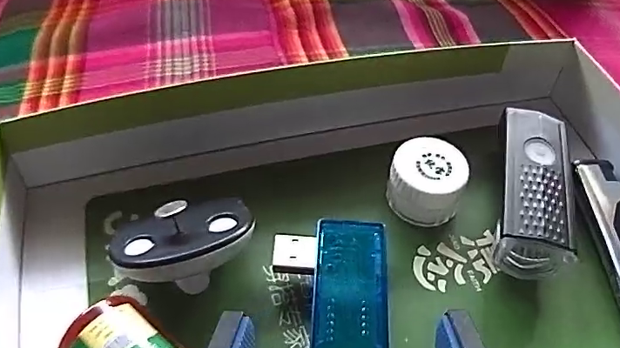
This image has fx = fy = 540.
1. If the wrist turned the camera toward the black remote, would it be turning right or left?
A. left
B. right
B.
2. Compared with the black remote, which side edge of the frame is the white cap at pixel 425,176 farther from, right or left?
A. left
B. right
B.
3. If something struck the white cap at pixel 425,176 on its right as seen in the photo, would the white cap at pixel 425,176 move toward the edge or the middle of the frame?
A. the edge
B. the middle
B.
